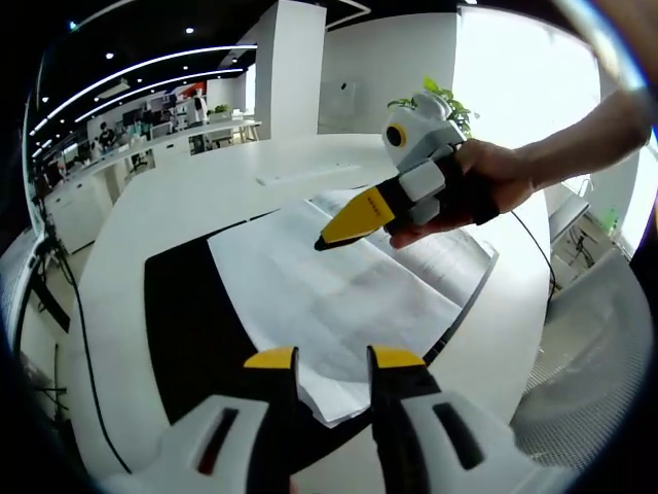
From where this photo was taken, how far away is the point at (176, 309) (cm)? Tell me briefly.
Estimated at 18.5cm.
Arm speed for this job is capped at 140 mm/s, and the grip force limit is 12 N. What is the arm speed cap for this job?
The arm speed is capped at 140 mm/s.
How far is it from the spot at (358, 133) over to the spot at (216, 100) (cm)? Tell me briefly.
About 518.5cm, straight-line.
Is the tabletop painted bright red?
No, it's white.
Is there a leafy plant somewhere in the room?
Yes, a green leafy plant is visible behind the hand-held device.
Range to the white page at (308, 298) (cm)? Tell me briefly.
Estimated at 21.4cm.
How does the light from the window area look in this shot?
It is very bright and washed out to nearly pure white.
